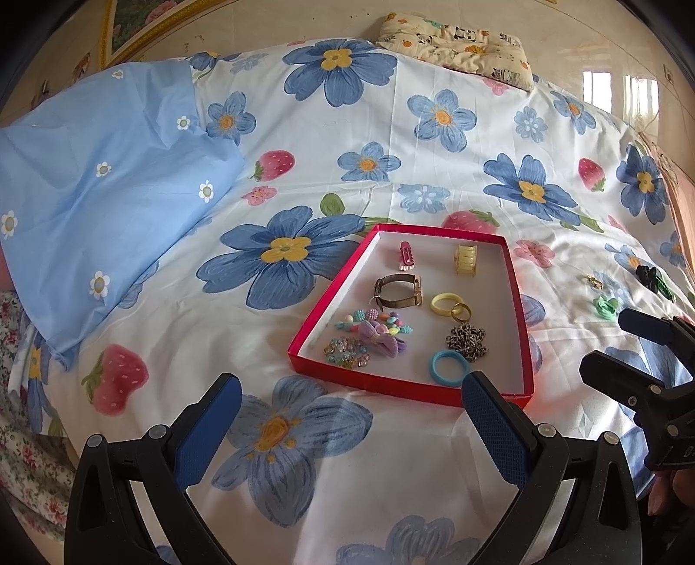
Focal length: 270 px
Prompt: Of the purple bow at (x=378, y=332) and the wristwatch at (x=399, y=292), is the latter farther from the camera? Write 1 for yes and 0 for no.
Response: 1

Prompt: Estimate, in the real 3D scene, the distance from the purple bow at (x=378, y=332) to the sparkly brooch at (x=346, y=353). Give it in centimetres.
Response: 3.7 centimetres

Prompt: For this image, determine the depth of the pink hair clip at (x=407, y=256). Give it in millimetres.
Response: 378 millimetres

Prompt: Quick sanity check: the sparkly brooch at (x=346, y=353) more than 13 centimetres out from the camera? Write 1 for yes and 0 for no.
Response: 1

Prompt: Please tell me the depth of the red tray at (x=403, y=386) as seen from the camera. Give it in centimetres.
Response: 19.7 centimetres

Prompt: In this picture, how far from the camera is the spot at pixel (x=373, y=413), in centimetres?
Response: 18.2 centimetres

